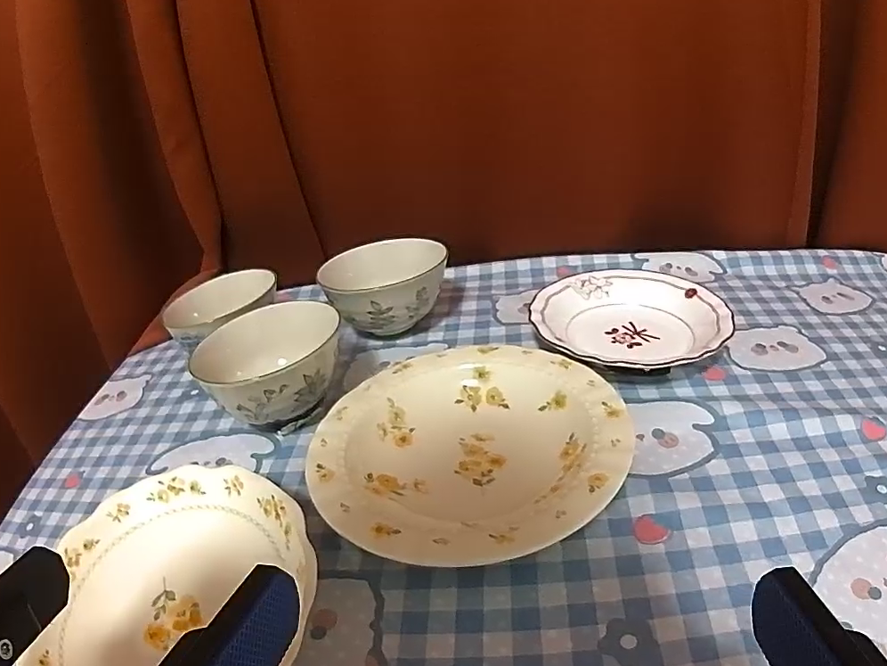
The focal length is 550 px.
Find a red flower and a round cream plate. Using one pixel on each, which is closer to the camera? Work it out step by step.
Red flower: pixel (631, 322), depth ≈ 49.2 cm
Round cream plate: pixel (471, 456), depth ≈ 36.2 cm
Comparison: 36.2 < 49.2
Answer: round cream plate
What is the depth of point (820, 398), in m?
0.40
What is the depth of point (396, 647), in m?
0.26
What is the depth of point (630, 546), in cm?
30.2
